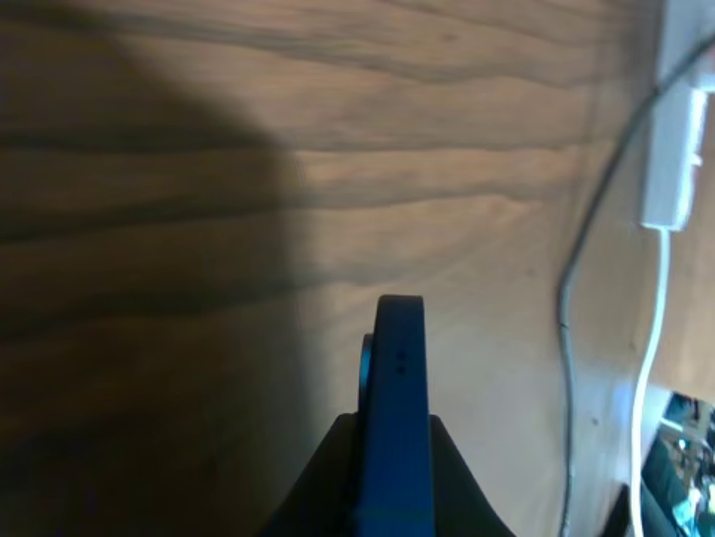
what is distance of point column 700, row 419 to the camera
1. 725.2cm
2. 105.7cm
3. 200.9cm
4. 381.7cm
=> 3
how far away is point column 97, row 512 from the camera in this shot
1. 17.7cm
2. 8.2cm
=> 2
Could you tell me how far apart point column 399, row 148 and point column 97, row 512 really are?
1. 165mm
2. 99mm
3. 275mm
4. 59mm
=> 2
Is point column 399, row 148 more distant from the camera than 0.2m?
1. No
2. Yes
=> 1
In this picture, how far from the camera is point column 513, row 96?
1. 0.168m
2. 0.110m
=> 1
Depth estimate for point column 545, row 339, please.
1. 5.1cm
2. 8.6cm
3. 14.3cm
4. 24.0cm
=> 4
